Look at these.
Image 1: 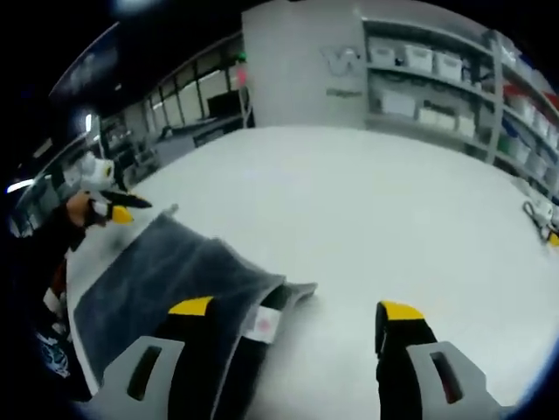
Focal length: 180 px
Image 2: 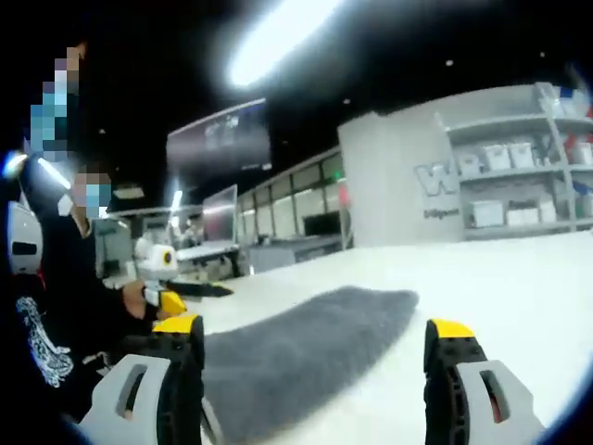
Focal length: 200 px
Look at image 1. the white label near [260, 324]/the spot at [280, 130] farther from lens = the spot at [280, 130]
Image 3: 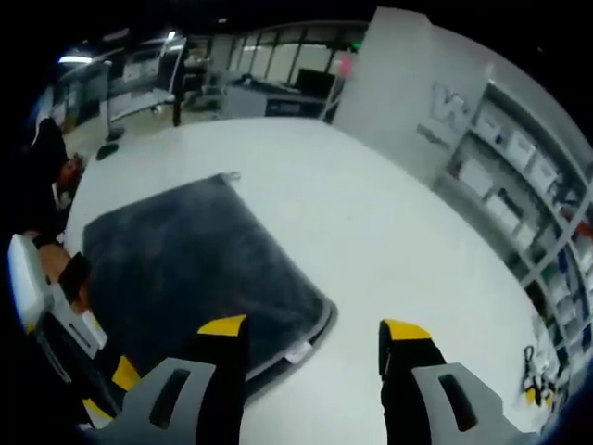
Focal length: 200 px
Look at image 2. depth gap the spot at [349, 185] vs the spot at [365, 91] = 84.4 cm
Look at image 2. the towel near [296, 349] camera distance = 19.4 cm
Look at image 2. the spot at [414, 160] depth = 240.2 cm
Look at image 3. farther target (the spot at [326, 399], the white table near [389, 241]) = the white table near [389, 241]
